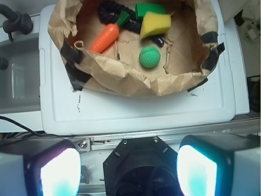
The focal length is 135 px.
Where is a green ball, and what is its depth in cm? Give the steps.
Location: (150, 57)
Endpoints: (150, 46), (150, 68)
Size in the image = 68 − 46 = 22 px
Real size ≈ 4.0 cm
Depth = focal length × real size ÷ size in the image = 135 × 4.0 ÷ 22 = 24.5 cm
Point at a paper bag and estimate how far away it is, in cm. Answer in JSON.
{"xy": [122, 77], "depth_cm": 16.8}
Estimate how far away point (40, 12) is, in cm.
29.3
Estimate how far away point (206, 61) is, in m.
0.164
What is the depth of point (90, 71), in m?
0.179
